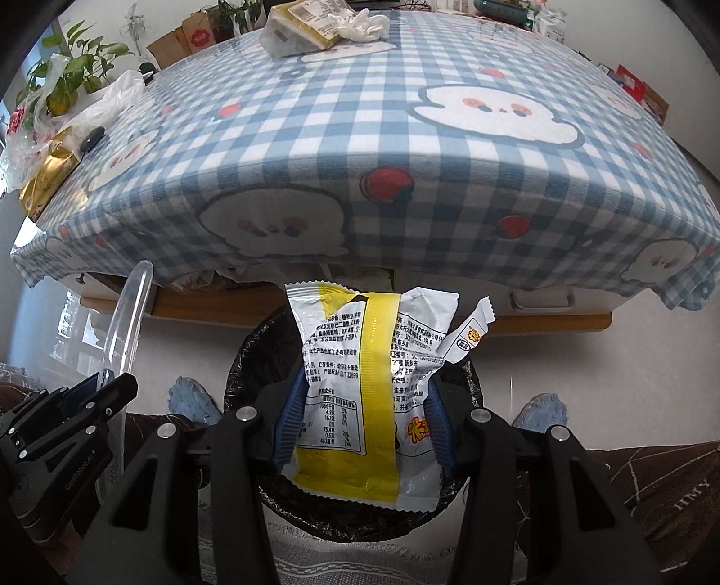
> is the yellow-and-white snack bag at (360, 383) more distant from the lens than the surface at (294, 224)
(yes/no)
no
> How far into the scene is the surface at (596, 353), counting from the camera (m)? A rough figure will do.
0.49 metres
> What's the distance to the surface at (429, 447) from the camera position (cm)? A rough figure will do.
9 centimetres
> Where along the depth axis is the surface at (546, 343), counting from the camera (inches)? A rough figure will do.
20 inches
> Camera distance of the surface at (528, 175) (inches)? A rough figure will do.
5 inches
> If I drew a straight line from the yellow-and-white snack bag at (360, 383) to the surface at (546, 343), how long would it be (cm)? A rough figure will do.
58 centimetres
